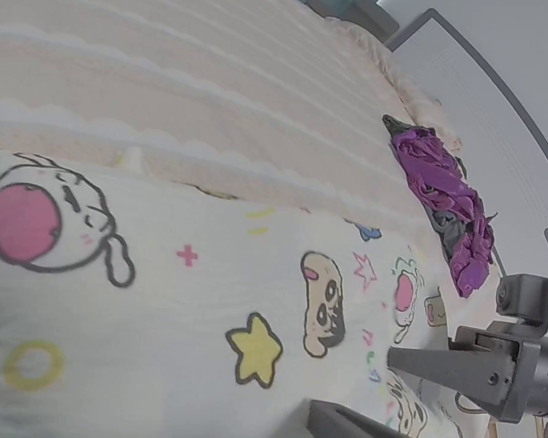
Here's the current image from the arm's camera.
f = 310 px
Q1. Need depth of point (335,135) from the camera. Give it in m. Answer in JSON.
A1. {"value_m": 0.41}

Q2. I'd like to know which is nearer the camera: point (348,11) or point (215,0). Answer in JSON.
A2. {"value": "point (215,0)"}

Q3. What distance separates point (215,0) from point (348,11)? Give it in m. Answer in JSON.
A3. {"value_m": 1.72}

Q4. How far off is point (322,62) from whoever took this picture? Give it in m. Answer in JSON.
A4. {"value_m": 0.65}

Q5. Could you tell me how far apart point (104,24) and point (167,17) really are? Give it in m. Answer in JSON.
A5. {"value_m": 0.10}

Q6. Need to know if point (167,17) is further from the camera than point (59,106). Answer in JSON.
A6. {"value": true}

